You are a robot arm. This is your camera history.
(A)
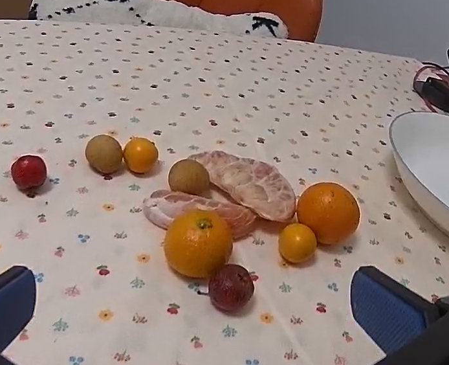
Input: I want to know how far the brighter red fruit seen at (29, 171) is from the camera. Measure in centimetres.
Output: 29.1 cm
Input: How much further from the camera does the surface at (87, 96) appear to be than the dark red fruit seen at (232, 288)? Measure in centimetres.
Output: 16.3 cm
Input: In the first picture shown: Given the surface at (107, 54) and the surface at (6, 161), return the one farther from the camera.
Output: the surface at (107, 54)
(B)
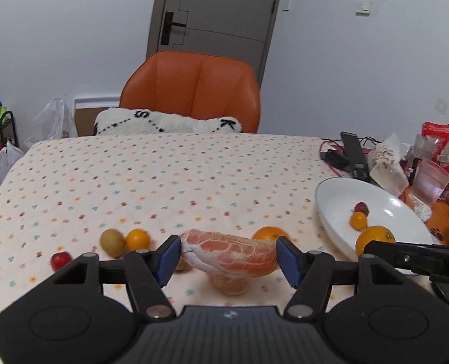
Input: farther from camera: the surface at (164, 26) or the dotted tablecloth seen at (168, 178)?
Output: the surface at (164, 26)
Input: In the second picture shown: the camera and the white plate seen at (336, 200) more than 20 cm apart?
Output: yes
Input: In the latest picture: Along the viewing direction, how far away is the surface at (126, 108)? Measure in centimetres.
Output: 72.5 cm
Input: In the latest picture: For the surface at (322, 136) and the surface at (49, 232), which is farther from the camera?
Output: the surface at (322, 136)
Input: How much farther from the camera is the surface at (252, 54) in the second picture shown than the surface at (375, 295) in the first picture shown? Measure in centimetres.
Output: 148.7 cm
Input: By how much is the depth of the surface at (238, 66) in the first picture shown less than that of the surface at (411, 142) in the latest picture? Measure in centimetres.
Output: 20.6 cm
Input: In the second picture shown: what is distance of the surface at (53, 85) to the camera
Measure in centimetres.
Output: 122.1 cm
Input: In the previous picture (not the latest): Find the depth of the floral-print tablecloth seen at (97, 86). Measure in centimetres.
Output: 43.4 cm
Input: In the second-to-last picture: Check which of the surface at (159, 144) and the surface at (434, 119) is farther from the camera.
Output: the surface at (434, 119)
